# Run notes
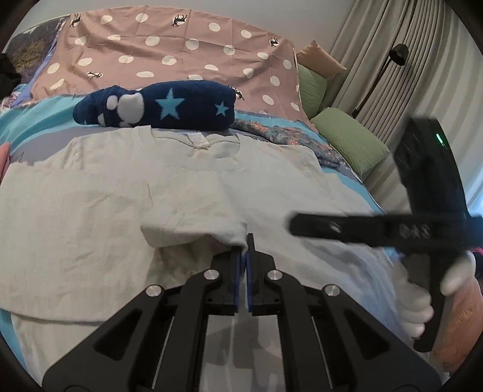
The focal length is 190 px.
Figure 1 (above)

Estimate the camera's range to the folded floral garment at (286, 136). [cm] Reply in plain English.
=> The image puts the folded floral garment at (286, 136) at a depth of 38.5 centimeters.
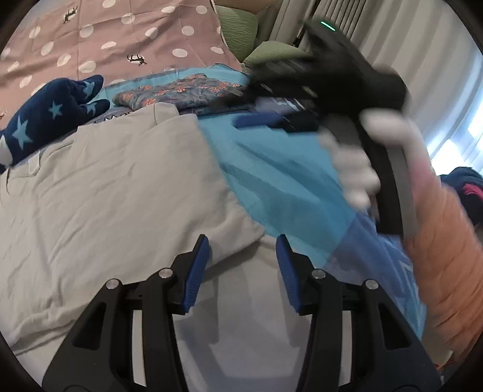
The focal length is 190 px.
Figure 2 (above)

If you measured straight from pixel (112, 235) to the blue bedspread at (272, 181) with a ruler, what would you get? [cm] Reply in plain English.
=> Pixel (112, 235) and the blue bedspread at (272, 181) are 17.3 centimeters apart.
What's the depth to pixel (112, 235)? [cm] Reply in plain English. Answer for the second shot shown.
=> The distance from the camera to pixel (112, 235) is 11.8 centimeters.
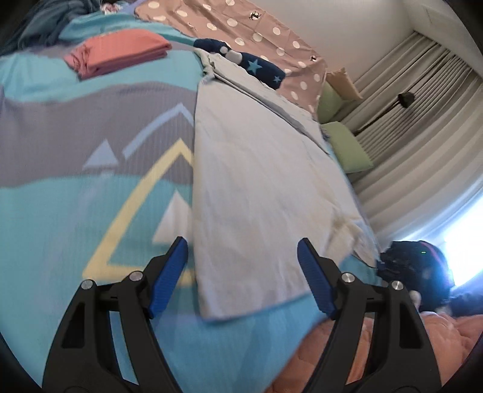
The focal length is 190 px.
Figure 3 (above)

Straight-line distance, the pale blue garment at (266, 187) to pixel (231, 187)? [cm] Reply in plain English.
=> The distance of the pale blue garment at (266, 187) from pixel (231, 187) is about 4.5 centimeters.
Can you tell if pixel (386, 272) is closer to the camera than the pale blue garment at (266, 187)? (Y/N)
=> N
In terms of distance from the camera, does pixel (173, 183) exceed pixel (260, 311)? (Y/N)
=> Y
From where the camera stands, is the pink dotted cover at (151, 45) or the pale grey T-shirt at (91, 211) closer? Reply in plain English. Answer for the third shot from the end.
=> Between the pink dotted cover at (151, 45) and the pale grey T-shirt at (91, 211), the one more in the foreground is the pale grey T-shirt.
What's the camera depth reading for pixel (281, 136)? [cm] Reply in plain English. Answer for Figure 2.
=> The camera is separated from pixel (281, 136) by 30.3 centimeters.
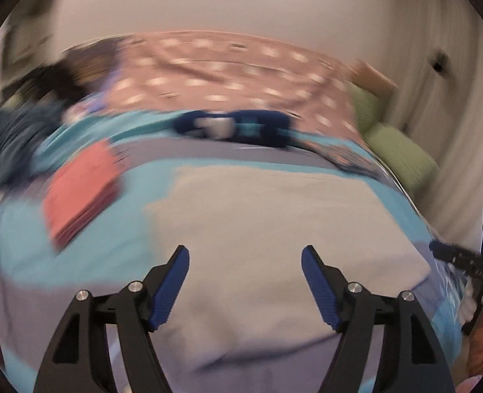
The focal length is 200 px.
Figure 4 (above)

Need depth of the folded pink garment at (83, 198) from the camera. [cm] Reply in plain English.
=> The camera sees the folded pink garment at (83, 198) at a depth of 27.4 centimeters.
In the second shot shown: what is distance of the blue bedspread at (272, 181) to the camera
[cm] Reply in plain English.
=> The camera depth at the blue bedspread at (272, 181) is 21.2 centimeters.
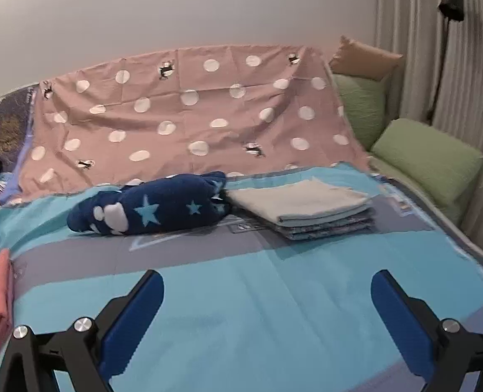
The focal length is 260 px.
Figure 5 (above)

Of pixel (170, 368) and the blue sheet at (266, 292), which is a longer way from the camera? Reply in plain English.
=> Of pixel (170, 368) and the blue sheet at (266, 292), the one farther from the camera is the blue sheet at (266, 292).
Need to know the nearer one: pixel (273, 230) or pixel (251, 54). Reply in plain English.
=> Measured from the camera, the closer of pixel (273, 230) and pixel (251, 54) is pixel (273, 230).
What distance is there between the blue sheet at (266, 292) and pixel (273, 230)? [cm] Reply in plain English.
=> The distance of the blue sheet at (266, 292) from pixel (273, 230) is about 15.2 centimeters.
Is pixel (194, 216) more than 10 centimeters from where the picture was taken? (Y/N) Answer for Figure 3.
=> Y
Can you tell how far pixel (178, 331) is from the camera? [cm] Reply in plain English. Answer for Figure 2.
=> The z-distance from the camera to pixel (178, 331) is 9.0 centimeters.
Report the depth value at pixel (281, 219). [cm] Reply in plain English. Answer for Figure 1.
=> The image puts pixel (281, 219) at a depth of 20.5 centimeters.
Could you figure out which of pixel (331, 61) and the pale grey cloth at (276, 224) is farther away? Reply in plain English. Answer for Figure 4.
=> From the camera's viewpoint, the farther of pixel (331, 61) and the pale grey cloth at (276, 224) is pixel (331, 61).
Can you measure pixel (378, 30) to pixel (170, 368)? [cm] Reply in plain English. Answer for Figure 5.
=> The distance of pixel (378, 30) from pixel (170, 368) is about 185.0 centimeters.
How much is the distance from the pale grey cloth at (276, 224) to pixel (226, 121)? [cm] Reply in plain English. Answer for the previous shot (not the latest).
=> Going straight from the pale grey cloth at (276, 224) to pixel (226, 121) covers 33.2 centimeters.
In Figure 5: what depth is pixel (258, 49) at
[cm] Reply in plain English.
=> From where the picture was taken, pixel (258, 49) is about 109.4 centimeters away.
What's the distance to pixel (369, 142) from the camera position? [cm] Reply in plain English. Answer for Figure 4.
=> Pixel (369, 142) lies at roughly 115.8 centimeters from the camera.
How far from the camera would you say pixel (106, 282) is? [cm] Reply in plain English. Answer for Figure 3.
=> The camera is separated from pixel (106, 282) by 7.6 centimeters.
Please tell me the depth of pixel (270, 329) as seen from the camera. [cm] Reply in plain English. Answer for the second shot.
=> Along the camera's viewing axis, pixel (270, 329) is 10.4 centimeters out.
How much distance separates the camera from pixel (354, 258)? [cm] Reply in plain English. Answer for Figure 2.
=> The estimated depth of pixel (354, 258) from the camera is 17.4 centimeters.
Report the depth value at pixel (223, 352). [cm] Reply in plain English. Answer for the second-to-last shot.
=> The distance from the camera to pixel (223, 352) is 13.8 centimeters.
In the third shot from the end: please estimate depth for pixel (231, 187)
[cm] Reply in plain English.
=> The depth of pixel (231, 187) is 16.5 centimeters.
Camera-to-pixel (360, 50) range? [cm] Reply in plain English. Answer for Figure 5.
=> The range from the camera to pixel (360, 50) is 106.4 centimeters.
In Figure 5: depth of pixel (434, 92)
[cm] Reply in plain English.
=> The range from the camera to pixel (434, 92) is 97.5 centimeters.
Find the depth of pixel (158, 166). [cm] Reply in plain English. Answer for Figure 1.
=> Pixel (158, 166) has a depth from the camera of 19.8 centimeters.
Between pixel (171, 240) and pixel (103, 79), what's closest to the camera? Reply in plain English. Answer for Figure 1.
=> Checking pixel (171, 240) against pixel (103, 79), the one with less depth is pixel (171, 240).
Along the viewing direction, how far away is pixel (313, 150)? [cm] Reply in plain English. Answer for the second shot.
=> The camera depth at pixel (313, 150) is 32.4 centimeters.
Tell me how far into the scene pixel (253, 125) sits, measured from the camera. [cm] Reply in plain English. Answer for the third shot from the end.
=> The camera sees pixel (253, 125) at a depth of 25.5 centimeters.
